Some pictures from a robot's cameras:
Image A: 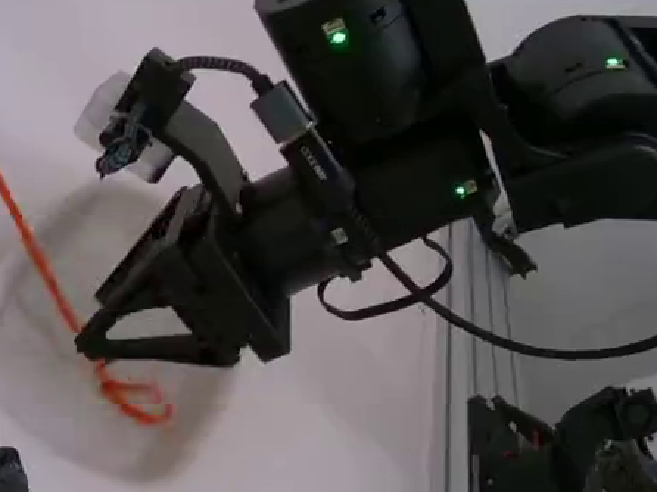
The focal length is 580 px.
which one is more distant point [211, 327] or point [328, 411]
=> Point [328, 411]
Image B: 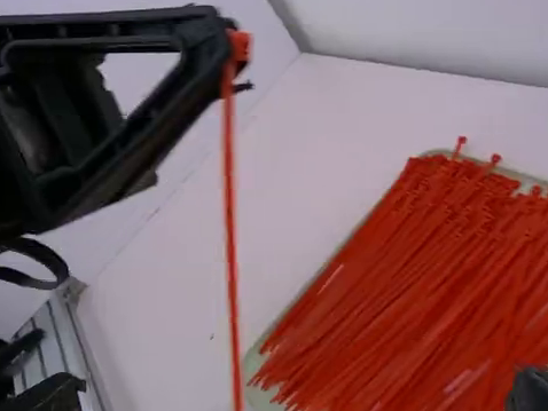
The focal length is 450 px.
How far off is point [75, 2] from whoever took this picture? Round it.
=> Roughly 0.70m
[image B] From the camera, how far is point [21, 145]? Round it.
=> Roughly 0.14m
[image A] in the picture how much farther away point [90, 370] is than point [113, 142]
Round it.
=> Roughly 0.10m
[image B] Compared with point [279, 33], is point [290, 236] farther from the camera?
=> Nope
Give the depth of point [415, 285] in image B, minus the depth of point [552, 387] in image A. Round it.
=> -0.74m
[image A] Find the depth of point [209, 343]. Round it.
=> Roughly 0.26m
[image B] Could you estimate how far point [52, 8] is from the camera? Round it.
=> Roughly 0.69m
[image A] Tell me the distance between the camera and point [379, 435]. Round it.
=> Roughly 0.51m
